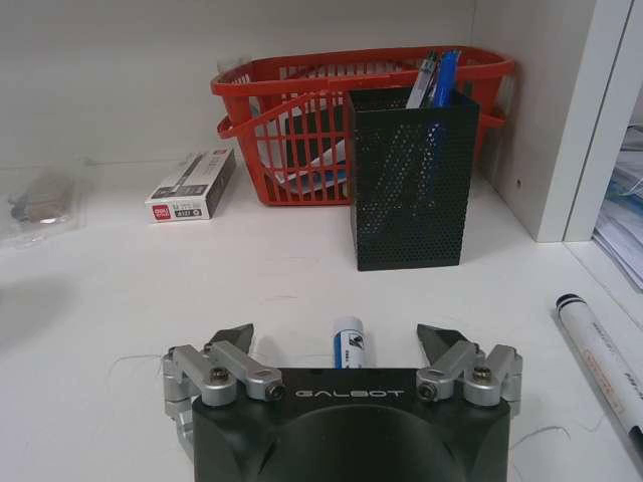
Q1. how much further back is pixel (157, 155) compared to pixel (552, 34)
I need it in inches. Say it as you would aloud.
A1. ten inches

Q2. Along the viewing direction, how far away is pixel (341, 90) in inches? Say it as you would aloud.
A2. eleven inches

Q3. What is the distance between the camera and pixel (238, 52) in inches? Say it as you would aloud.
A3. eighteen inches

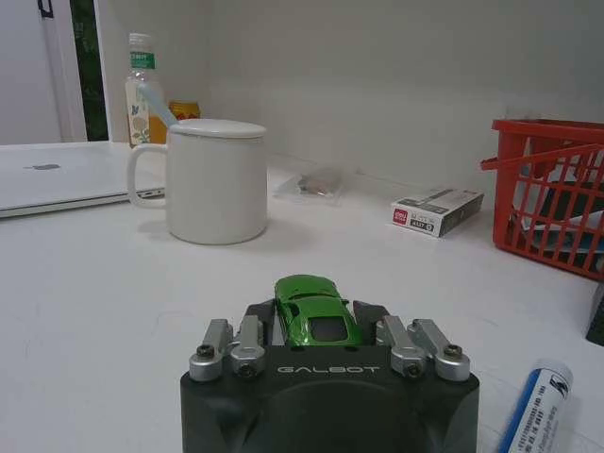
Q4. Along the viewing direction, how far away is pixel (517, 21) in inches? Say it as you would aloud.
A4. seventeen inches

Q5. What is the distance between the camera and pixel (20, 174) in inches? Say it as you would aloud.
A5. eighteen inches

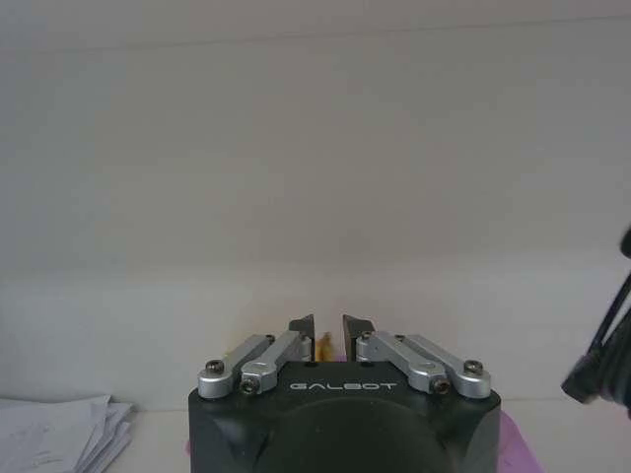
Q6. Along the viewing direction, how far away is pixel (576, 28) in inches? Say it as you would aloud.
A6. thirteen inches

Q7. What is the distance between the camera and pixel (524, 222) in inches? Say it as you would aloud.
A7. fifteen inches

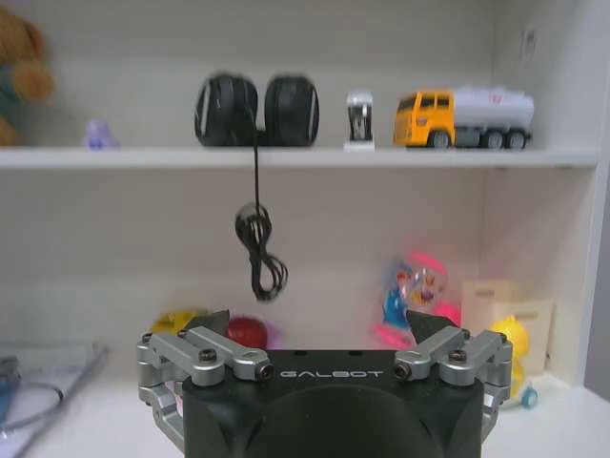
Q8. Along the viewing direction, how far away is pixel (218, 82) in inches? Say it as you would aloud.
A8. seventeen inches

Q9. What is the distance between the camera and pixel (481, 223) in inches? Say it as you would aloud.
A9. twenty-nine inches

